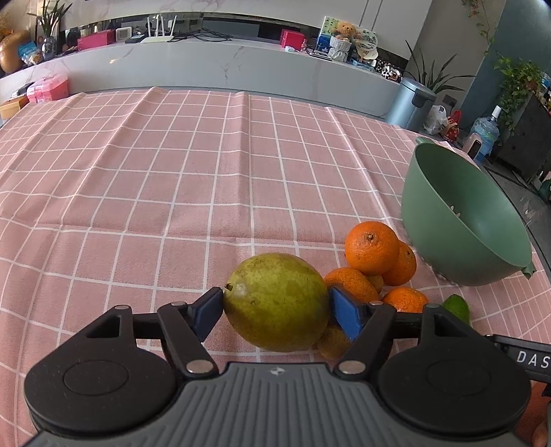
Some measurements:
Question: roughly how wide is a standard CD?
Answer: A standard CD is about 12 cm across.

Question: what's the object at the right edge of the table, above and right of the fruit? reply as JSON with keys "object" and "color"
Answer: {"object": "bowl", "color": "green"}

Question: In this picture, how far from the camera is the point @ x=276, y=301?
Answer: From where the picture was taken, the point @ x=276, y=301 is about 126 mm away.

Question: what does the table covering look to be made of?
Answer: It looks like woven fabric with a checked pattern.

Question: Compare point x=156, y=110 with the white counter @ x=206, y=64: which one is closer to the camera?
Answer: Between point x=156, y=110 and the white counter @ x=206, y=64, the one more in the foreground is point x=156, y=110.

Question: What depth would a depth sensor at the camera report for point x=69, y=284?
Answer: From the lens, point x=69, y=284 is about 157 mm away.

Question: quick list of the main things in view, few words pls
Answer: round green fruit, oranges, green bowl, checked tablecloth, black gripper, plants

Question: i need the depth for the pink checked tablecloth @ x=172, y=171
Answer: The picture puts the pink checked tablecloth @ x=172, y=171 at a depth of 265 mm.

